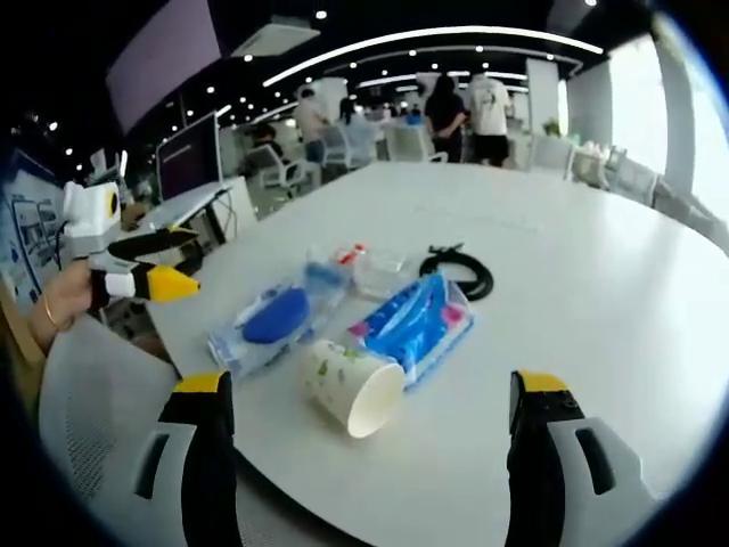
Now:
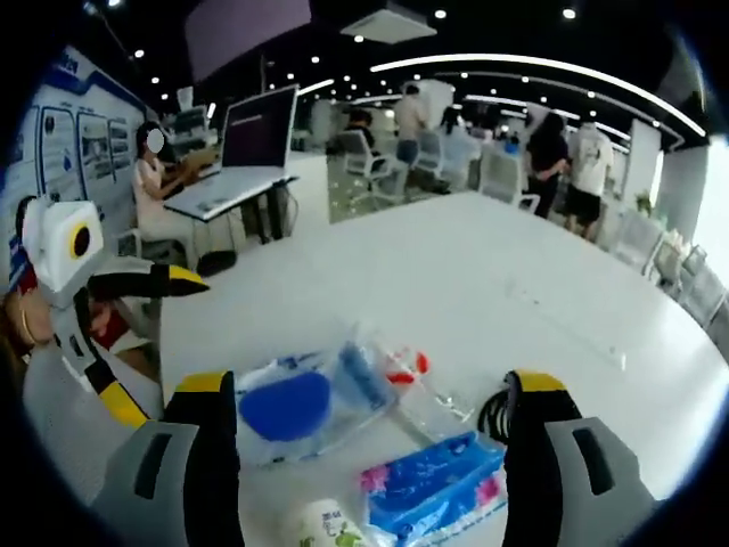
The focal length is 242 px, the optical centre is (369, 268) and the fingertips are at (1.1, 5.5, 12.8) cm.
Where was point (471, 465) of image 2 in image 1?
[426, 297]
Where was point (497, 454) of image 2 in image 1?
[441, 283]
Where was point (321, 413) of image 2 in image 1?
[304, 307]
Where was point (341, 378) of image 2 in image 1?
[309, 283]
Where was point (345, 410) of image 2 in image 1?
[318, 298]
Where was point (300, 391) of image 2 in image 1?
[284, 302]
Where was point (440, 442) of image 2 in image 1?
[395, 295]
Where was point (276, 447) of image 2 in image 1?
[278, 343]
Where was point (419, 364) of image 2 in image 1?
[357, 247]
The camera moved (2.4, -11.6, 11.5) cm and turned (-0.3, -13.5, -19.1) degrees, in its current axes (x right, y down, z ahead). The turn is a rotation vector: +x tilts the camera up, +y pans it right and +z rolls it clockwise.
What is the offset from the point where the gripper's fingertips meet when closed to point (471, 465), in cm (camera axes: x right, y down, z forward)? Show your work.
In image 1: (426, 297)
Lens distortion: too large to triangulate
Depth by eye: about 15.1 cm
Right of the camera: about 9.3 cm
Down from the camera: about 18.0 cm
From the fingertips = (right, down, depth) - fingertips = (9.3, 18.0, 15.1) - (1.1, 5.5, 12.8) = (8.2, 12.5, 2.3) cm
If I closed now, would that point be between the fingertips? no
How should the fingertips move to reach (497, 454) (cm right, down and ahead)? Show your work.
In image 1: (441, 283)
Lens distortion: too large to triangulate
Depth by eye: about 13.9 cm
Right of the camera: about 10.9 cm
Down from the camera: about 15.8 cm
From the fingertips = (right, down, depth) - fingertips = (10.9, 15.8, 13.9) - (1.1, 5.5, 12.8) = (9.8, 10.3, 1.1) cm
If I closed now, would that point be between the fingertips? no
